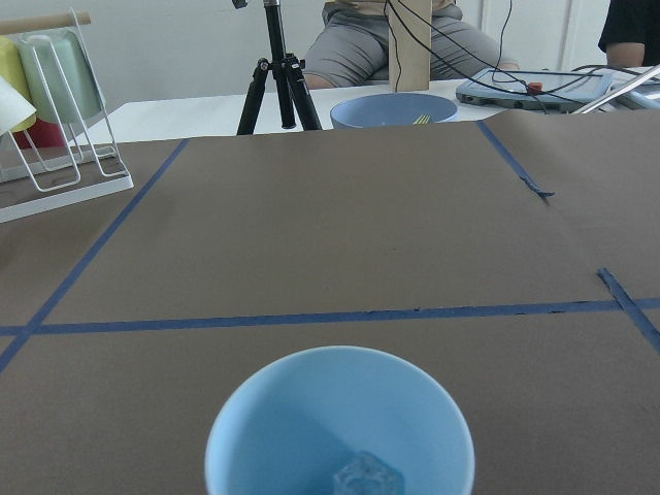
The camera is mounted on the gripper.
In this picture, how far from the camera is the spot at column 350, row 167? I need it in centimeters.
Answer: around 54 centimeters
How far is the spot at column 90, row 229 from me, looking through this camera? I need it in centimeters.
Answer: around 46 centimeters
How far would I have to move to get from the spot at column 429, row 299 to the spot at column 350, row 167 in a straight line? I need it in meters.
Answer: around 0.25 meters
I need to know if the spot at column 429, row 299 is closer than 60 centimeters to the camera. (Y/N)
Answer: Y
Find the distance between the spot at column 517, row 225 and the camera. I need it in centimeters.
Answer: around 41 centimeters
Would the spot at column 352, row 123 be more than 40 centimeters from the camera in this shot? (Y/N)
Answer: Y
